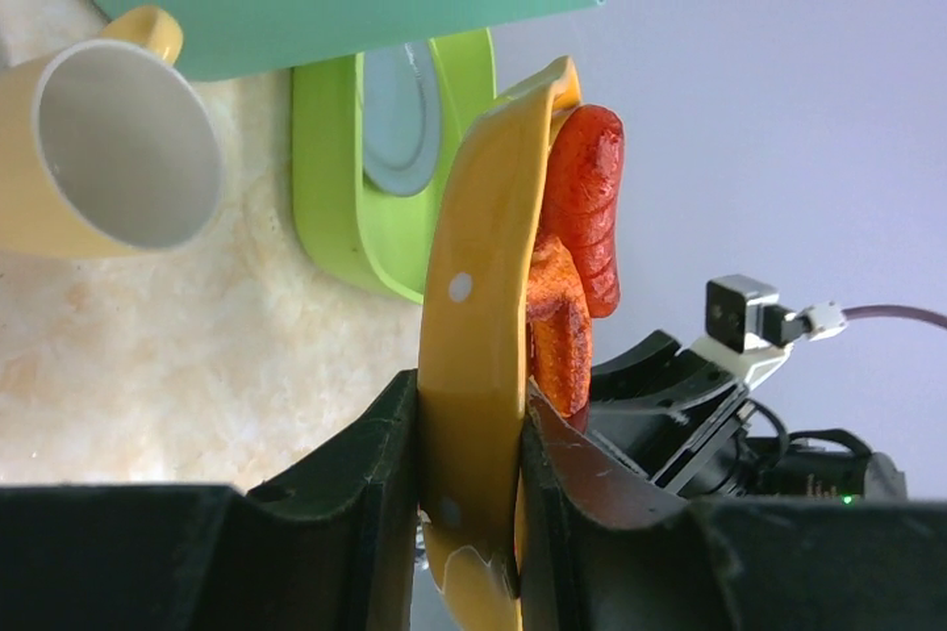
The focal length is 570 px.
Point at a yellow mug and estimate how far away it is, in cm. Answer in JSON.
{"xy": [70, 158], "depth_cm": 27.3}
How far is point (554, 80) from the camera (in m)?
0.13
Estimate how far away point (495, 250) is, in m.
0.11
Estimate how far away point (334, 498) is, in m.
0.07
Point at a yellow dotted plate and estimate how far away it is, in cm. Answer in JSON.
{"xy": [472, 377], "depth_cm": 11.3}
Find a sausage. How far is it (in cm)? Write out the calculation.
Position in the image: (588, 147)
Edge pixels: (579, 273), (584, 105)
Size in pixels = sqrt((584 - 579)**2 + (273 - 105)**2) = 168 px
Actual size ~ 4.5 cm
Distance from the camera = focal length * actual size / size in pixels = 570 * 4.5 / 168 = 15.3 cm
